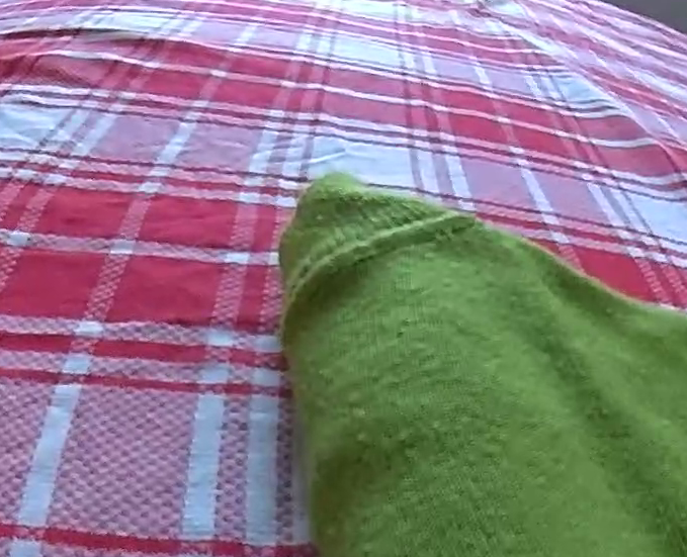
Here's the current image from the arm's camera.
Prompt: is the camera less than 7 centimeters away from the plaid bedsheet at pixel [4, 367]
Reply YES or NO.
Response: NO

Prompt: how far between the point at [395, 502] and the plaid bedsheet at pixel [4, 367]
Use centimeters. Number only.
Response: 10.7

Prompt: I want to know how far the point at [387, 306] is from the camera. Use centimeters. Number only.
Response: 13.9

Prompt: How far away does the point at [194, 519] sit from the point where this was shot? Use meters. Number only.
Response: 0.116

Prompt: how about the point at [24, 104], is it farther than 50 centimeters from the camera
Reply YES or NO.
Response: NO

